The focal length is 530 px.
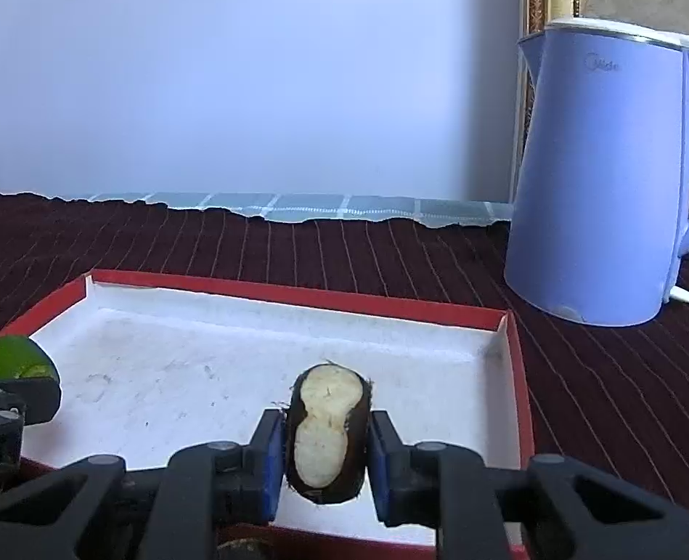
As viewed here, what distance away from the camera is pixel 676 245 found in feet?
1.280

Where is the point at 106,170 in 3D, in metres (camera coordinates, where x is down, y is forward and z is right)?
(-0.229, 1.030, -0.490)

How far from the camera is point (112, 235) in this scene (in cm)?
56.4

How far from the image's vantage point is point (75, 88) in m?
0.967

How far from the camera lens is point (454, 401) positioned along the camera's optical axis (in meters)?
0.315

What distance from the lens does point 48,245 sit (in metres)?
0.539

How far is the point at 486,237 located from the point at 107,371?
0.396m

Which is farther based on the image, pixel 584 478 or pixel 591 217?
pixel 591 217

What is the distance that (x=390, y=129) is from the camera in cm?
87.7

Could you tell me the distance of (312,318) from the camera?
0.372 m

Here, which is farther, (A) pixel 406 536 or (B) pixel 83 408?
(B) pixel 83 408

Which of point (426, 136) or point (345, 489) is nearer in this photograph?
point (345, 489)

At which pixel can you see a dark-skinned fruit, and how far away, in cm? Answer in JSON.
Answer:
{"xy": [327, 443], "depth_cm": 12.0}

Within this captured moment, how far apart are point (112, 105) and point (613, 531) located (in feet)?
3.610

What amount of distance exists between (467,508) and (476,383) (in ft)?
0.878

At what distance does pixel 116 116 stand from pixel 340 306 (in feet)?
2.720

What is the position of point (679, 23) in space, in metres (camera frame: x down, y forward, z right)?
(-0.365, 0.600, 0.481)

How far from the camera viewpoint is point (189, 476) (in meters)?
0.080
